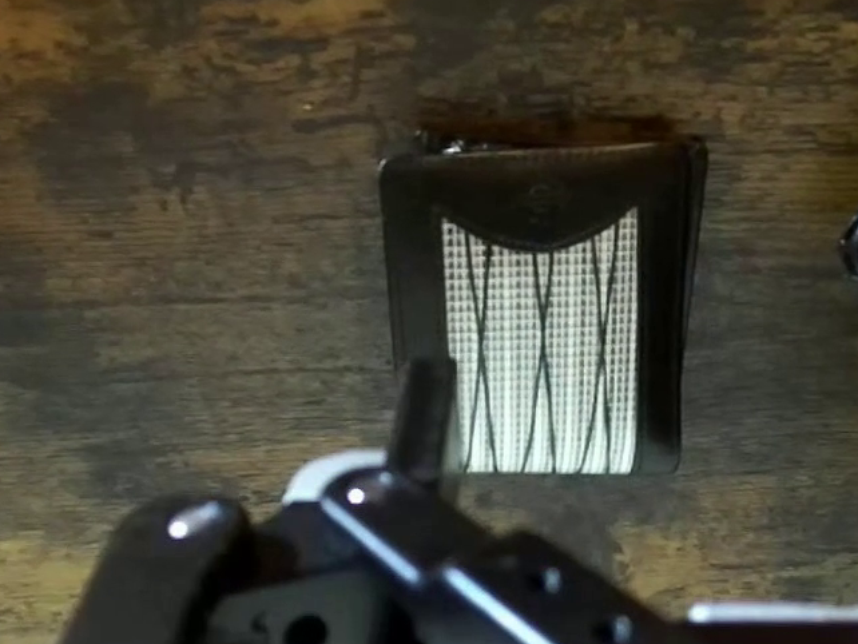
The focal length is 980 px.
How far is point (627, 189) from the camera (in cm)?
28.9
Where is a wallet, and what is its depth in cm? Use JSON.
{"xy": [544, 324], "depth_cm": 29.9}
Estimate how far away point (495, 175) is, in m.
0.283
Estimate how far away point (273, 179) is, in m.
0.308
